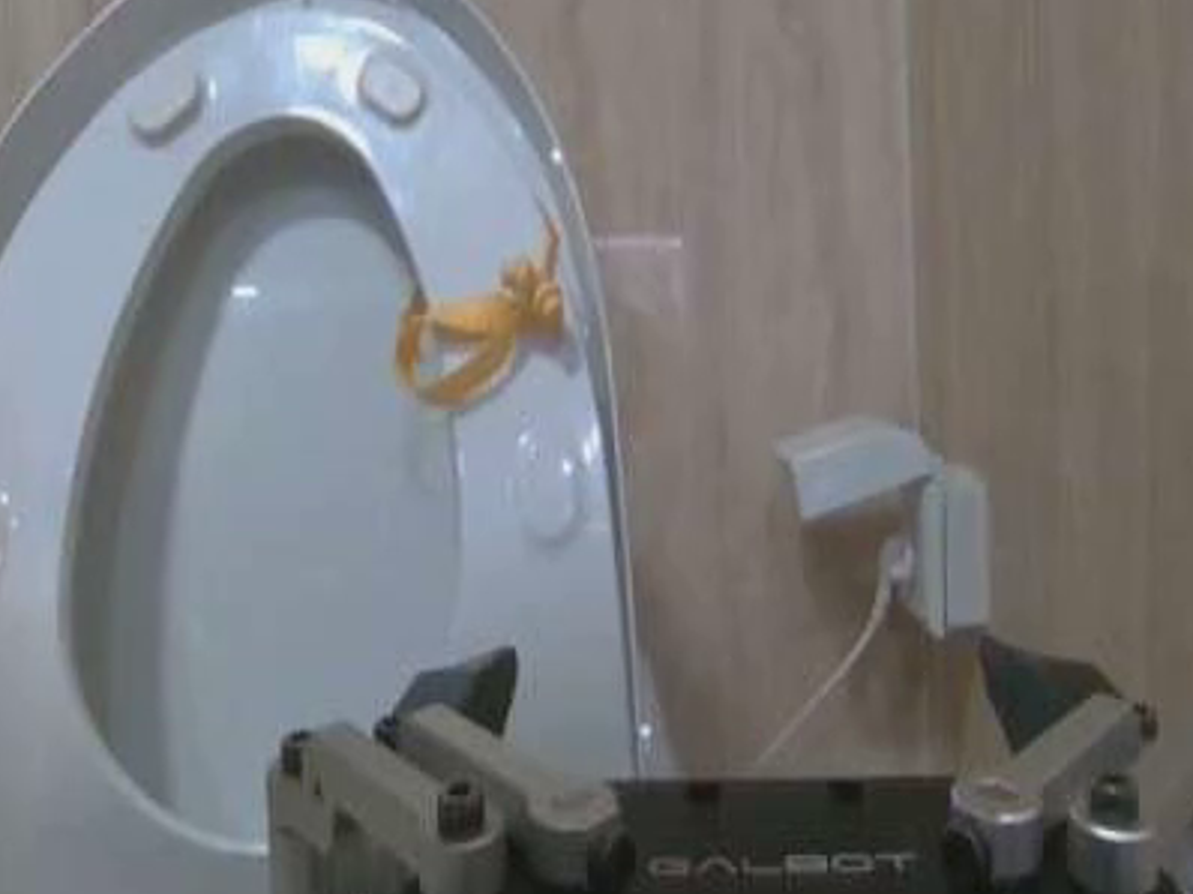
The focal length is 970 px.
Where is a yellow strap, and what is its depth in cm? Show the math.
Location: (523, 310)
Edge pixels: (397, 373), (555, 282)
Size in the image = √((555 − 397)² + (373 − 282)²) = 182 px
Actual size ≈ 9.6 cm
Distance from the camera = focal length × actual size / size in the image = 970 × 9.6 / 182 = 51.2 cm
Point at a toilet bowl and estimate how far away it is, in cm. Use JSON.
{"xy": [178, 526], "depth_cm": 54.2}
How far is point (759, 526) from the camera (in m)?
0.853
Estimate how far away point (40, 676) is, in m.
0.467
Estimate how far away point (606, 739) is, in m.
0.466
